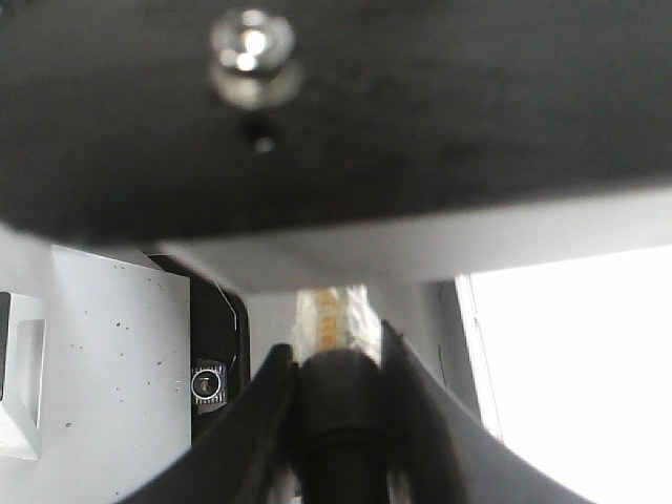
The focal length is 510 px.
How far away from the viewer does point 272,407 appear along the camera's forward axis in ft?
0.28

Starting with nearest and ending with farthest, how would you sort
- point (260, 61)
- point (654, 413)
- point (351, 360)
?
point (260, 61) < point (351, 360) < point (654, 413)

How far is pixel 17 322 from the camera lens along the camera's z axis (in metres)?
0.40

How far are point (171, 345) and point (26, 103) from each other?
79.4 cm

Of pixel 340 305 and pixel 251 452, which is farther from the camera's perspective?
pixel 340 305

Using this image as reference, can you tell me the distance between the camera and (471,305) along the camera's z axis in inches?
17.85

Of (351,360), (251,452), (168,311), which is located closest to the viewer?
(251,452)

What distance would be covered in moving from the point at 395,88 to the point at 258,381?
0.07 metres

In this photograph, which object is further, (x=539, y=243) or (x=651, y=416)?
(x=651, y=416)

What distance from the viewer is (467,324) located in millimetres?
453

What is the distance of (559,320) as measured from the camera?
1.261ft

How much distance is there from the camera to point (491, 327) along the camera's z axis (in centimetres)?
43.6

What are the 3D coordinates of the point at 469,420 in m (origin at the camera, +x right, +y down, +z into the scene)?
(0.020, 0.028, 0.081)

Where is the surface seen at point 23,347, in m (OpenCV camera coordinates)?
(-0.285, 0.096, 0.468)

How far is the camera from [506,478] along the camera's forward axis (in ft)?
0.21

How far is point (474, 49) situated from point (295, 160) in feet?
0.05

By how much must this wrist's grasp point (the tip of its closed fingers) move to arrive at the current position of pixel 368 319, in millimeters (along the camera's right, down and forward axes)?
(6, -12, 13)

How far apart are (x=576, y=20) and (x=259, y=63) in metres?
0.02

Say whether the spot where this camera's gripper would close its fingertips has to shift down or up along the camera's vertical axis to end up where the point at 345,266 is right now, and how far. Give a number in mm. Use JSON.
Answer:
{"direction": "up", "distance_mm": 29}

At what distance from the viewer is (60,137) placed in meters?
0.04

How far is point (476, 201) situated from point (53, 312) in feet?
1.94

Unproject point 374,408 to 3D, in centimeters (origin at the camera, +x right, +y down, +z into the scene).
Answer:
(0.7, 3.3, 10.1)

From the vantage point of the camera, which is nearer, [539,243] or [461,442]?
[539,243]

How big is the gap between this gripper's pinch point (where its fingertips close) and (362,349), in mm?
8

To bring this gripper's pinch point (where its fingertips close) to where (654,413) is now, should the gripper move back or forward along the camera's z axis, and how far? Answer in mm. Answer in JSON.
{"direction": "forward", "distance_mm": 207}

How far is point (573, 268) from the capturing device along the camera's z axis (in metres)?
0.38

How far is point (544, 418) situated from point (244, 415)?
36.4cm
